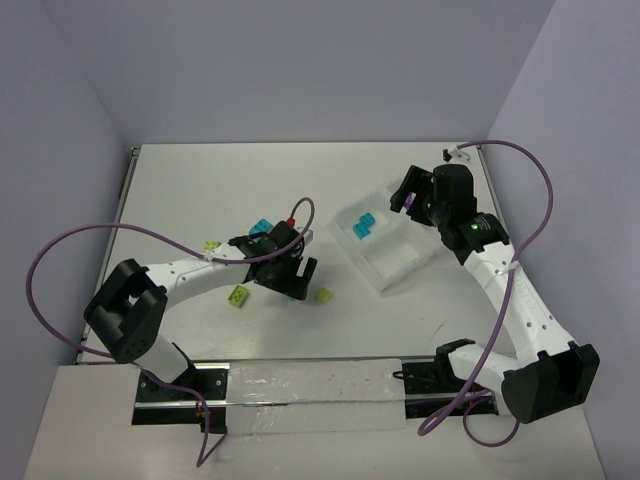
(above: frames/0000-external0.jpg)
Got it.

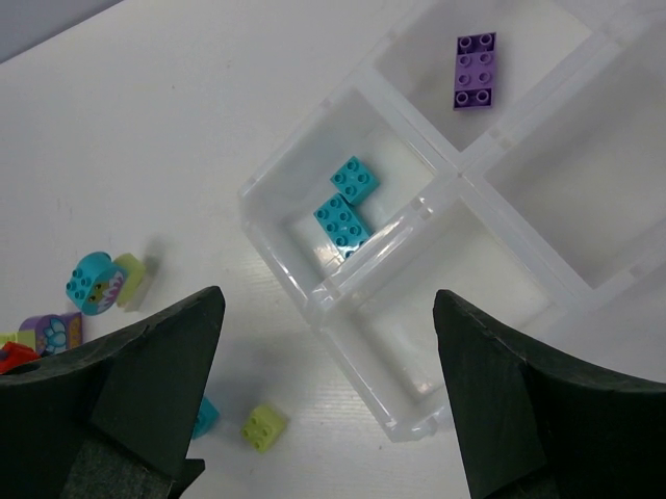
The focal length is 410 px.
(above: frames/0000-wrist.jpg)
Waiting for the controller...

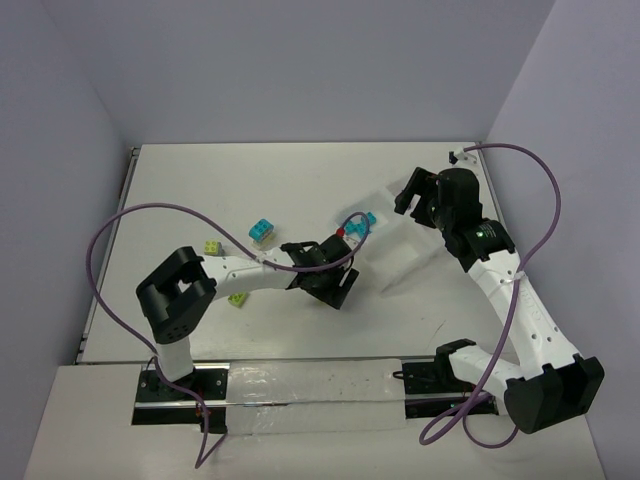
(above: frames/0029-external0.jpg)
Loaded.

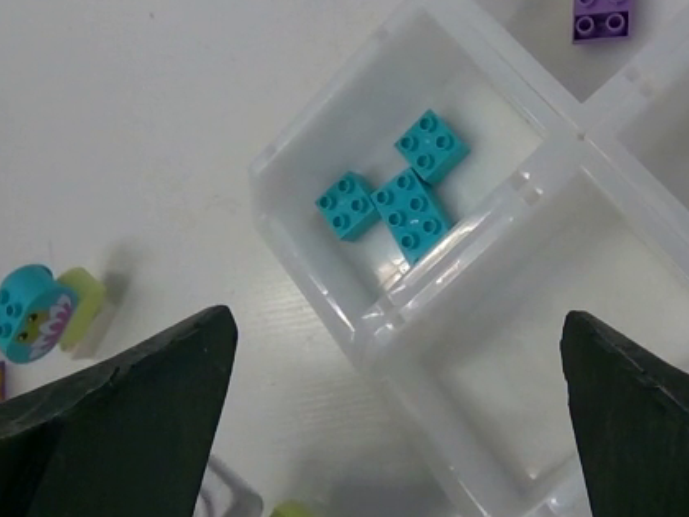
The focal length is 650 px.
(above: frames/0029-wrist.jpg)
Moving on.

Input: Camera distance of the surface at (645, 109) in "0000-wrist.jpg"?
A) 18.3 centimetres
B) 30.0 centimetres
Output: B) 30.0 centimetres
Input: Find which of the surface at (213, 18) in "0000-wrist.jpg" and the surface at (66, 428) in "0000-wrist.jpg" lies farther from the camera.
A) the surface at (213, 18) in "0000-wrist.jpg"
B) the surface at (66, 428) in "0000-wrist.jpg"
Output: A) the surface at (213, 18) in "0000-wrist.jpg"
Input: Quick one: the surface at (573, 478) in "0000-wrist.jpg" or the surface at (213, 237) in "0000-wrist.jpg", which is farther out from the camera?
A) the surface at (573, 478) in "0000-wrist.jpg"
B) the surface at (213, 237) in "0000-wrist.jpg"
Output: B) the surface at (213, 237) in "0000-wrist.jpg"
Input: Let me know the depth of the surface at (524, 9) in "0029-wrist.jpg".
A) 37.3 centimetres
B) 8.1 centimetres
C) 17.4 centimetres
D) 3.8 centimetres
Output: A) 37.3 centimetres
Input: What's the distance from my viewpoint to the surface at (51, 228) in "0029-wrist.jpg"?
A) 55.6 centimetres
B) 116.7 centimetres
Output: A) 55.6 centimetres
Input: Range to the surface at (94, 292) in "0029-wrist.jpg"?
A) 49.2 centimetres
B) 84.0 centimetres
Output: A) 49.2 centimetres
